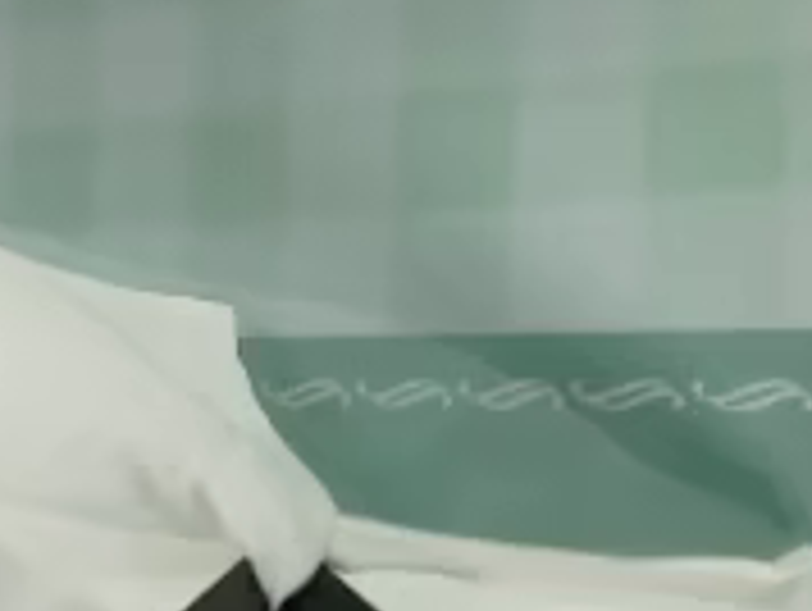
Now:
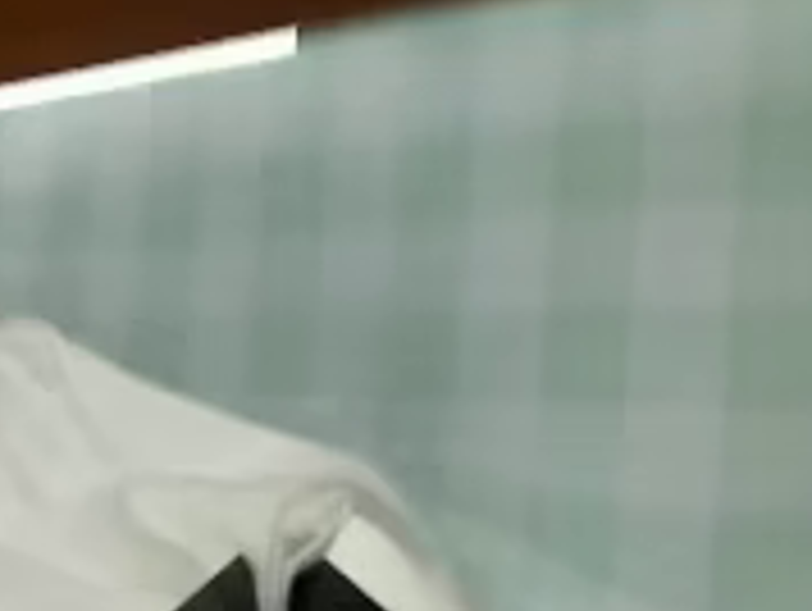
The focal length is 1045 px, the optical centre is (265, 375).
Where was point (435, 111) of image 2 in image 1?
out of view
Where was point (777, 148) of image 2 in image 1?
out of view
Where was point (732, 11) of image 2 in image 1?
out of view
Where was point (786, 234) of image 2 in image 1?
out of view
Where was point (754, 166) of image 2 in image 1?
out of view
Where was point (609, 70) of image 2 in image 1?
out of view
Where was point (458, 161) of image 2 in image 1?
out of view
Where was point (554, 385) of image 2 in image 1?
out of view
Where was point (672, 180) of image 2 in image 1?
out of view
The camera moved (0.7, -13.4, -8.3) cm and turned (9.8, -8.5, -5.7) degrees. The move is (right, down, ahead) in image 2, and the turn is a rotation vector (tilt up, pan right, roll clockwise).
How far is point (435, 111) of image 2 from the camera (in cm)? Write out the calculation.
Same point in image 1: out of view, so can't triangulate
Depth ≈ 49.1 cm
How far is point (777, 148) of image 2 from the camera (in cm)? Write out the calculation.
Same point in image 1: out of view, so can't triangulate
Depth ≈ 41.5 cm
